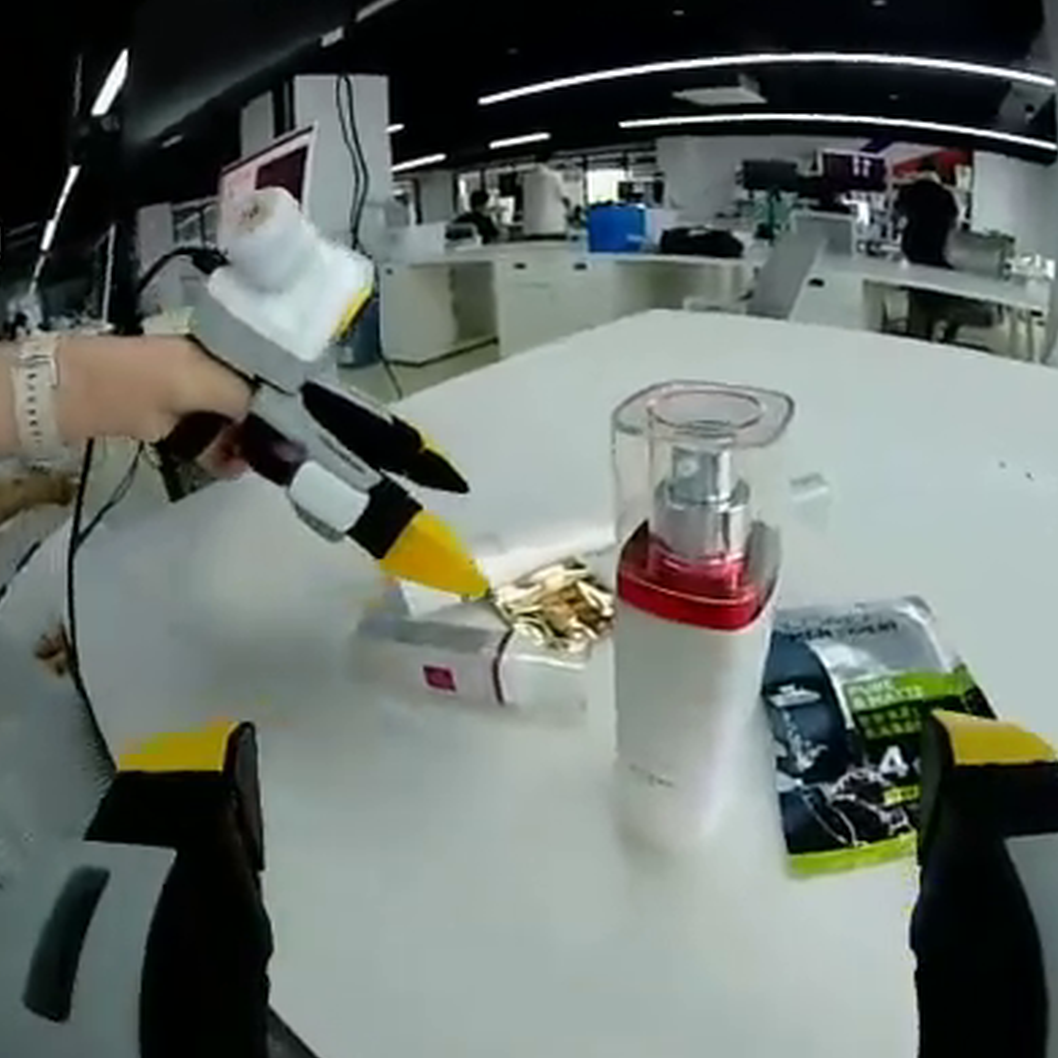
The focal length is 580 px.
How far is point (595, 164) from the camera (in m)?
5.18
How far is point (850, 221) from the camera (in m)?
2.93
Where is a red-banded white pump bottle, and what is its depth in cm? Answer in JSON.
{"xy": [695, 459], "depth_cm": 12.2}
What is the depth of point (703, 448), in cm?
12.0
